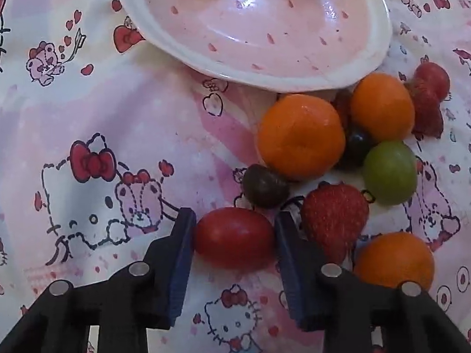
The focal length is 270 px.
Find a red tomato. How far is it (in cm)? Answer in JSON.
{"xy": [233, 238], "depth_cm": 10.3}
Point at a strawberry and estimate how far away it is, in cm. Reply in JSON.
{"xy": [333, 215], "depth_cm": 10.6}
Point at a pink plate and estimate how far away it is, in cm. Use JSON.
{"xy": [379, 51], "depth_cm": 15.5}
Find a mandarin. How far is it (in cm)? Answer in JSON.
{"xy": [393, 259], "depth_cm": 9.3}
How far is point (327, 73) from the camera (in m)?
0.150
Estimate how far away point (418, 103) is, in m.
0.142
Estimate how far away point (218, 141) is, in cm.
13.9
